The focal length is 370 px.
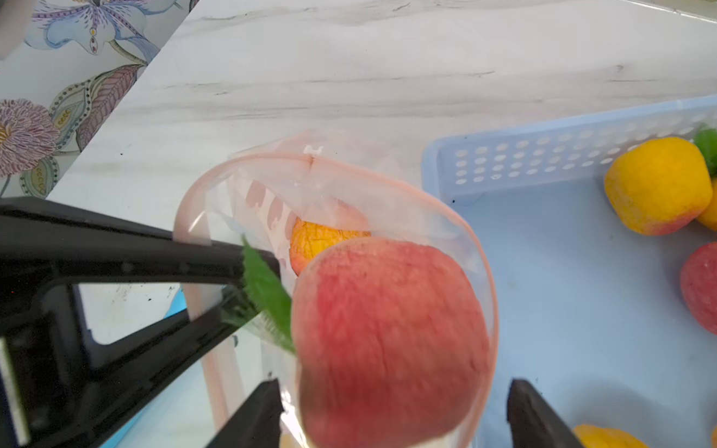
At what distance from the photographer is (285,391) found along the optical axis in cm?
13.5

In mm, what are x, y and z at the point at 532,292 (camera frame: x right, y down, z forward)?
(138, 50, 280)

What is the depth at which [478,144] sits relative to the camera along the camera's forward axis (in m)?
0.245

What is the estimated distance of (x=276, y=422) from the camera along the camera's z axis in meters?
0.094

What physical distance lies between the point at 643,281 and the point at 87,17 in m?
0.640

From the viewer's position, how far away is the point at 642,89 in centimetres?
30.4

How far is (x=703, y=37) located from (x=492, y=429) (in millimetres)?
377

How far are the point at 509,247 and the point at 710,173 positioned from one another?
0.144 m

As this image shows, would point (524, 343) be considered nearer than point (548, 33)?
Yes

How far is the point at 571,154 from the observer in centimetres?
25.6

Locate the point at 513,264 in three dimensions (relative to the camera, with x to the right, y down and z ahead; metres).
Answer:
(0.128, 0.030, 0.289)

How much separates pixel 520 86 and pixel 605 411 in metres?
0.262

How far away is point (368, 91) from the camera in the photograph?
37.7 centimetres

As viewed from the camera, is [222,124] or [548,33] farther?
[222,124]

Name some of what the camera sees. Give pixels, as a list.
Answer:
- peach (378, 313)

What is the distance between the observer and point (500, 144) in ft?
0.804

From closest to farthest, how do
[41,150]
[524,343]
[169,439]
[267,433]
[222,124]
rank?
[267,433], [524,343], [169,439], [222,124], [41,150]

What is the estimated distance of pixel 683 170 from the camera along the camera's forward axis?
0.217m
